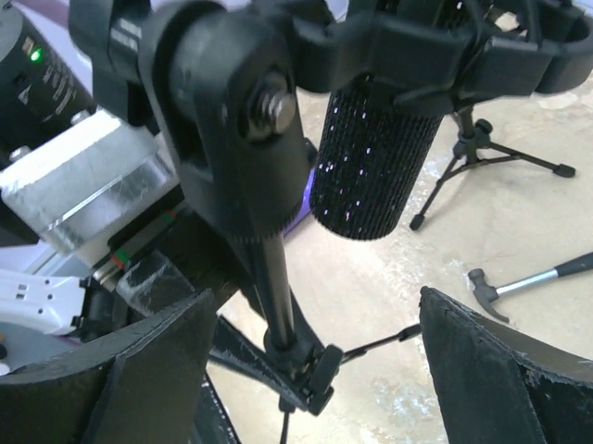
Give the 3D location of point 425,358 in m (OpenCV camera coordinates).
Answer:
(0.146, 0.154, 0.442)

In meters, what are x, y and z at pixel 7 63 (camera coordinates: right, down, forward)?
(-0.108, -0.059, 0.156)

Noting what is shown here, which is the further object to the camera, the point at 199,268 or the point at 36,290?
the point at 36,290

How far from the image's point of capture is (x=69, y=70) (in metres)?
0.184

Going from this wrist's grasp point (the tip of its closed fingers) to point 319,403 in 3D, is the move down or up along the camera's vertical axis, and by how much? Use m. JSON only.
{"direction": "down", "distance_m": 0.072}

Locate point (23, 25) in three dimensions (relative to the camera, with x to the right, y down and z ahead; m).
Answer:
(-0.105, -0.076, 0.161)

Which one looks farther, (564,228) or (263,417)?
(263,417)

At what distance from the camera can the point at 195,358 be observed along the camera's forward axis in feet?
0.405

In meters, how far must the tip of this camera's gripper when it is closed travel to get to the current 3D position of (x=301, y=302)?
0.401

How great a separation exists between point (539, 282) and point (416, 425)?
0.203 meters

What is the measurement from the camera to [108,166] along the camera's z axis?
0.118m

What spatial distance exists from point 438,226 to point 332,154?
39.0 centimetres

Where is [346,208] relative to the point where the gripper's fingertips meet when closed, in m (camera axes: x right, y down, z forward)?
(0.012, -0.033, 0.002)

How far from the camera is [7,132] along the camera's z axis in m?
0.171

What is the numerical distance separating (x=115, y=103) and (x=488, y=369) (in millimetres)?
118

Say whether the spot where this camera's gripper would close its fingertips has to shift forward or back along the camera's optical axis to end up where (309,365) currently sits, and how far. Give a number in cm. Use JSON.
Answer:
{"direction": "forward", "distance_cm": 6.3}

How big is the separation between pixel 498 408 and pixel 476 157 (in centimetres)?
45.5

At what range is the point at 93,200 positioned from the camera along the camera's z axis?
0.118 m

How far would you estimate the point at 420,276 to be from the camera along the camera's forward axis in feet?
1.579

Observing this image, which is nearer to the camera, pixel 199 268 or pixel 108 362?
pixel 108 362

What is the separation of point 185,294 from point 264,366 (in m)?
0.060

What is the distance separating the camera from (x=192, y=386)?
12.1cm

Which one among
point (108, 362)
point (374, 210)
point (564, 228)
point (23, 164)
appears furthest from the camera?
point (564, 228)

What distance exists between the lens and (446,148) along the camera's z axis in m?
0.530

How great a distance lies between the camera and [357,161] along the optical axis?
13.7 cm

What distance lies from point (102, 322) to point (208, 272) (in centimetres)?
40.0

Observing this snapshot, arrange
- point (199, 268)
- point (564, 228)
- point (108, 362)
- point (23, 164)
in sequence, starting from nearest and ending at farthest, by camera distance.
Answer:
point (108, 362), point (23, 164), point (199, 268), point (564, 228)
